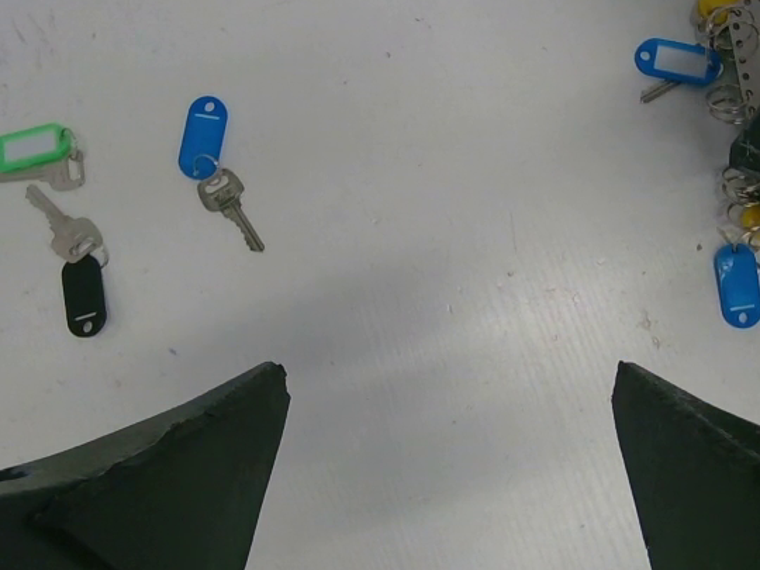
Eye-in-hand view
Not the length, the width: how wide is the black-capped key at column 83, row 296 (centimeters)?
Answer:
About 2.1 cm across.
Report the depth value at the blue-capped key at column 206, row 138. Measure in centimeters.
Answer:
The camera is 31.2 cm from the blue-capped key at column 206, row 138.
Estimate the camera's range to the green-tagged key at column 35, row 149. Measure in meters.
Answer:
Somewhere near 0.307 m.
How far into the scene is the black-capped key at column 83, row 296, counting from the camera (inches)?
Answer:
It's about 11.8 in away.
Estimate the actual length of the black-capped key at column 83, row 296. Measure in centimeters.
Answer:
close to 4.4 cm
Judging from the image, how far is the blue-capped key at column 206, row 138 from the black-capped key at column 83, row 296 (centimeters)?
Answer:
approx 11.0 cm
